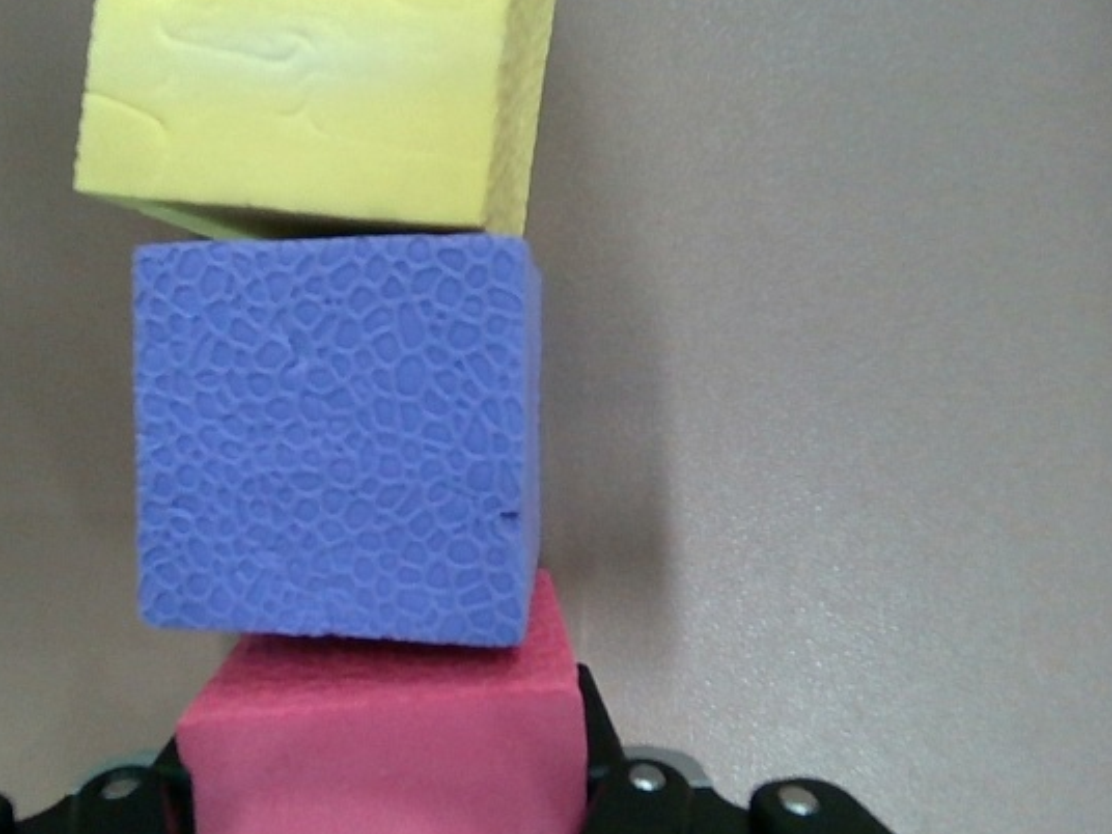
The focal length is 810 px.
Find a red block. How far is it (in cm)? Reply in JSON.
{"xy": [359, 768], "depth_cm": 11.3}
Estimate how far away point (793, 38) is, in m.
0.160
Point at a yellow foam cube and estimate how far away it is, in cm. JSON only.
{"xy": [310, 67], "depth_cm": 11.1}
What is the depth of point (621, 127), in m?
0.165
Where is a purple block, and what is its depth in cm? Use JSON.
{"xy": [337, 388], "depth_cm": 11.0}
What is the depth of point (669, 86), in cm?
16.3
